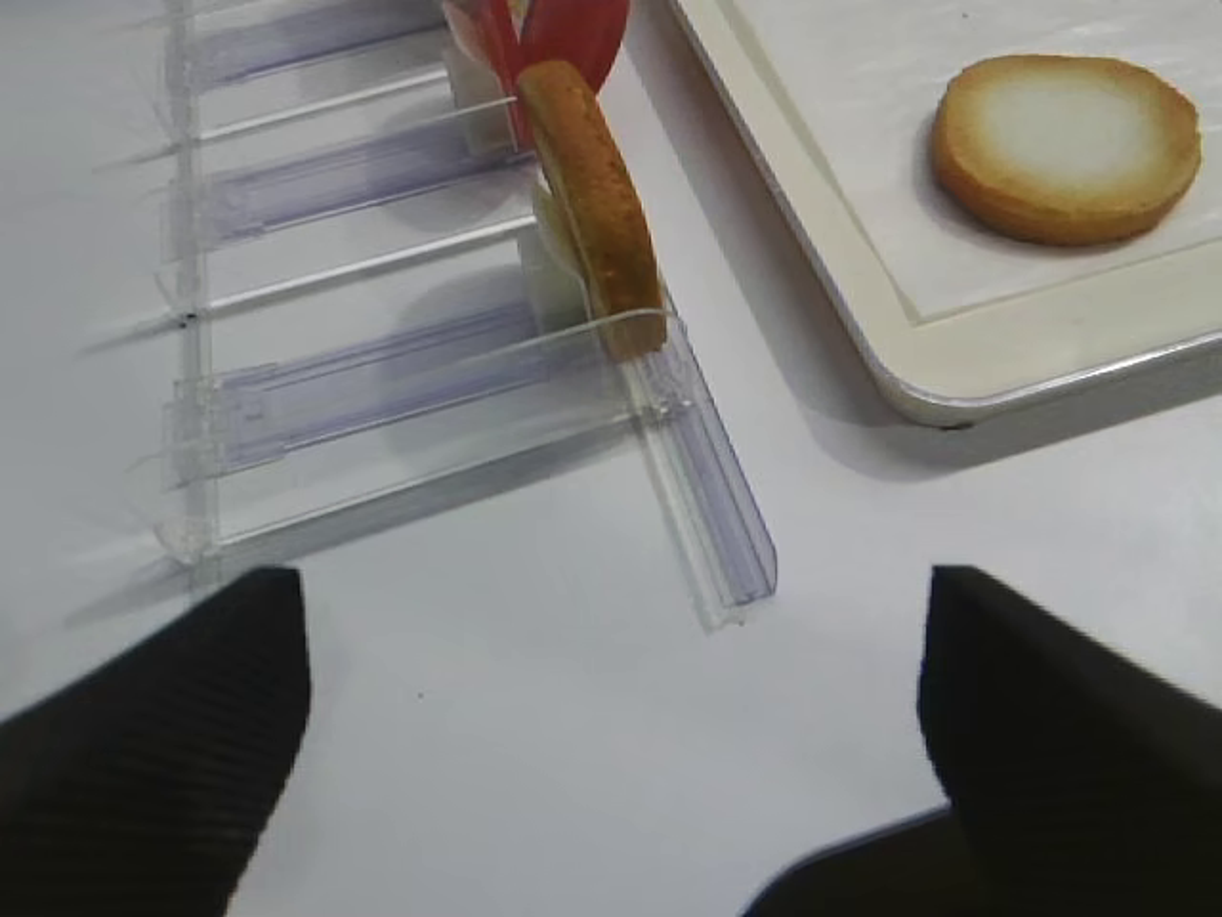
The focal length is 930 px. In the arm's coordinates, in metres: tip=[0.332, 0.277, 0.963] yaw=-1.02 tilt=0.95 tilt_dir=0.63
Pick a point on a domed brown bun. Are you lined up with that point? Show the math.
Domed brown bun: pixel (596, 191)
Spot straight below the gripper: (679, 835)
Offset right in the picture ≈ -0.012 m
Offset up in the picture ≈ 0.156 m
Picture right, in the arm's axes = (cos(yaw), sin(yaw)) = (cos(-1.02), sin(-1.02)) = (0.523, -0.852)
Picture up, in the arm's axes = (-sin(yaw), cos(yaw)) = (0.852, 0.523)
Move = offset right × picture right + offset up × picture up = -0.012 × (0.523, -0.852) + 0.156 × (0.852, 0.523) = (0.127, 0.092) m
New position = tip + move = (0.332, 0.277) + (0.127, 0.092) = (0.459, 0.369) m
Distance to move = √(0.127² + 0.092²) = 0.157 m
Lined up (within 0.02 m)? 0.157 ≥ 0.02, so no
